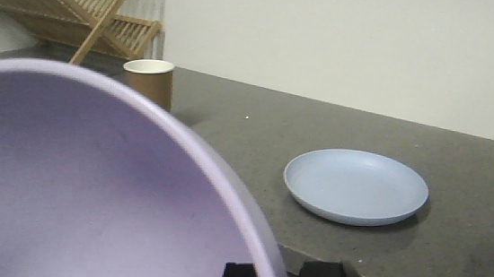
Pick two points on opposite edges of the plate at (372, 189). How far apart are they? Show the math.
True size: about 21.9 cm
Endpoints: (283, 177), (428, 198)
Apparent size = sqrt((428 - 283)^2 + (198 - 177)^2) = 147 px
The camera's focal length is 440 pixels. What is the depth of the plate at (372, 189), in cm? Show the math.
Distance = focal length * true size / apparent size = 440 * 21.9 / 147 = 65.6 cm
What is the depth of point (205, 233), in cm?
14.1
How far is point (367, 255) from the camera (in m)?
0.574
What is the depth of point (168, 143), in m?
0.125
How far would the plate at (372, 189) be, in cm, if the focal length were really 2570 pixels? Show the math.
Distance = focal length * true size / apparent size = 2570 * 21.9 / 147 = 382.9 cm
